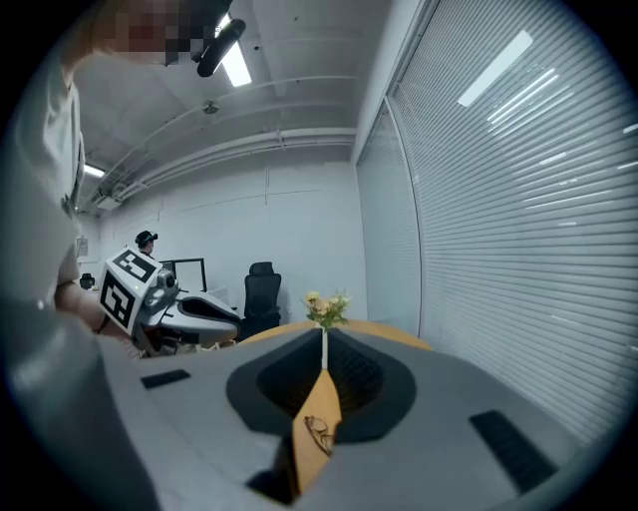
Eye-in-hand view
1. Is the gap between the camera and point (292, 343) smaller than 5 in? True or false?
True
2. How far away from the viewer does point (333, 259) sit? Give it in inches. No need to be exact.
83 in
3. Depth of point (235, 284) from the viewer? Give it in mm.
2141 mm
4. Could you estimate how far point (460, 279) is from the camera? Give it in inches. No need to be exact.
21 in
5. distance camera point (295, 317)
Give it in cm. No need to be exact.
214 cm
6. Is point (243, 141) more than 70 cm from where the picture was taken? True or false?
True
